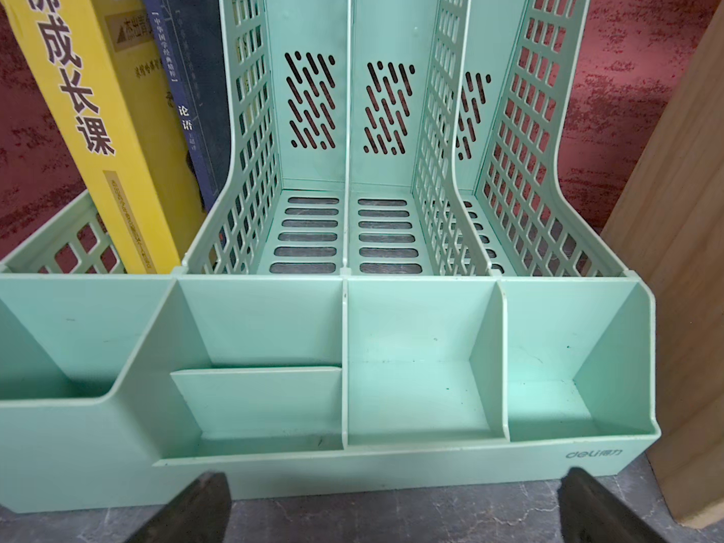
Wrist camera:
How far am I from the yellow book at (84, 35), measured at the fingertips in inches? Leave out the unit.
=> 8.9
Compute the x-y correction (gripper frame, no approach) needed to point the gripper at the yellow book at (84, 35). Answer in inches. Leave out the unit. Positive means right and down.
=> -5.7, -4.6
